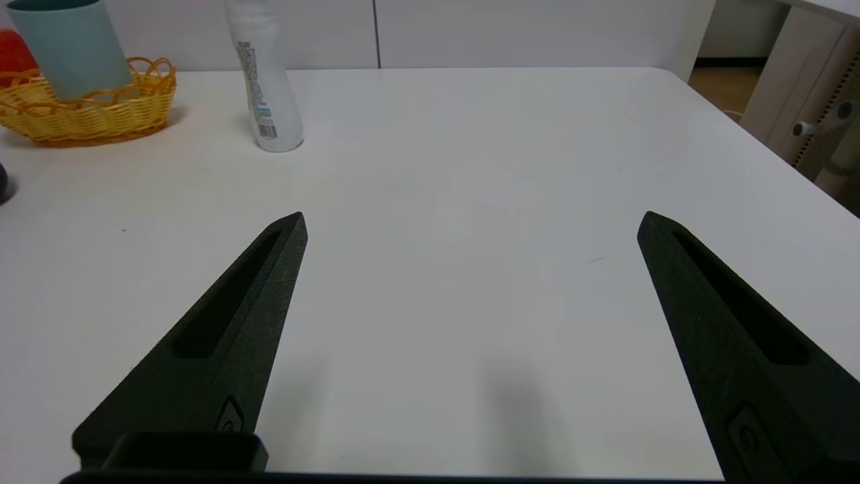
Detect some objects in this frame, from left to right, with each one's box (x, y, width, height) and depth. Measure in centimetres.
- yellow wicker basket: [0, 57, 176, 90], 42.5 cm
- light blue cup: [6, 0, 127, 99], 41.6 cm
- white plastic bottle: [225, 0, 78, 152], 39.3 cm

